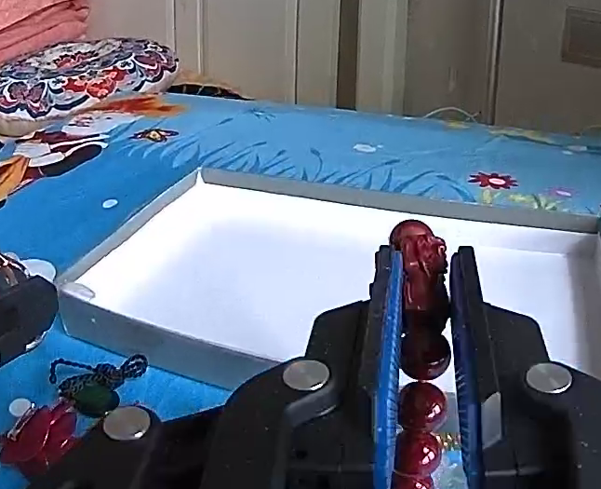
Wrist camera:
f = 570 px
Need depth of the point at (463, 351) from the camera. Answer in centimeters. Round it.
9 cm.
the point at (353, 26) or the point at (221, 322) nearer to camera
The point at (221, 322).
Under 43 cm from the camera, the point at (131, 62)?
Nope.
